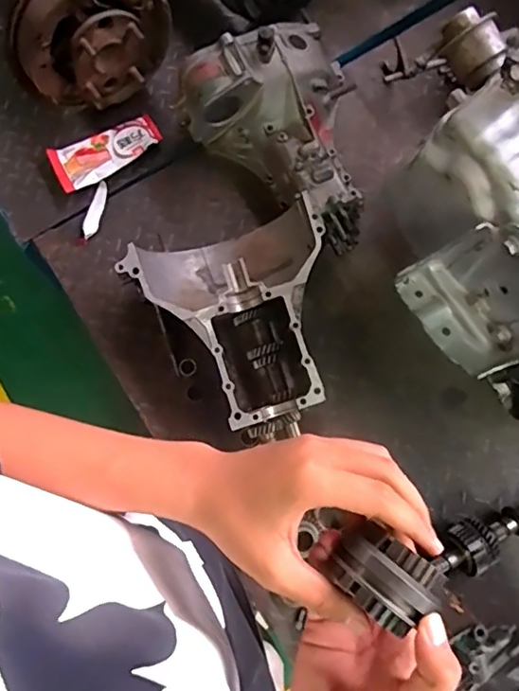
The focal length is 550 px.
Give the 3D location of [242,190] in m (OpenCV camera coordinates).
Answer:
(-0.028, -0.261, 0.933)

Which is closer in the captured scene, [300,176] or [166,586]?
[166,586]

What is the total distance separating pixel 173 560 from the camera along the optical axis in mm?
421

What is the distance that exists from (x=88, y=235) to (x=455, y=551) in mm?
734

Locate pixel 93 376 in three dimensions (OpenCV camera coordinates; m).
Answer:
(-0.440, 0.081, 1.464)

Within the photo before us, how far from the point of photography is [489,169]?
22.94 inches

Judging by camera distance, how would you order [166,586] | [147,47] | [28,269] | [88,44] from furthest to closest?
1. [28,269]
2. [147,47]
3. [88,44]
4. [166,586]

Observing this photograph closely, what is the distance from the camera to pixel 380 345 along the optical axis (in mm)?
890

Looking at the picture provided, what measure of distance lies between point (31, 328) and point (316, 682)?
4.604 feet

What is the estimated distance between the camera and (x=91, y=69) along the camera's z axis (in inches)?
33.10

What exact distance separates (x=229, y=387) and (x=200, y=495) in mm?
393

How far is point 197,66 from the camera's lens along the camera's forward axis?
83.6 centimetres

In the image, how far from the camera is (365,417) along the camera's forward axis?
33.32 inches

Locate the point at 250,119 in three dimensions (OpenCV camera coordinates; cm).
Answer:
(-1.4, -36.2, 88.6)

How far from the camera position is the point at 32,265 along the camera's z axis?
1.536 m

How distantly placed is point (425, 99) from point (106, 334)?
2.259ft

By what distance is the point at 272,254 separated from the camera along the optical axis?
883mm

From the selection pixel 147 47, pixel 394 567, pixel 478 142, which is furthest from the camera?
pixel 147 47

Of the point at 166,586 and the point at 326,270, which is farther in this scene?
the point at 326,270

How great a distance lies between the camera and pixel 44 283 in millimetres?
1521

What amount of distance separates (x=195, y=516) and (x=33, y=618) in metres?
0.128

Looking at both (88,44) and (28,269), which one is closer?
(88,44)

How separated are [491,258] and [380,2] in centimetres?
68.4
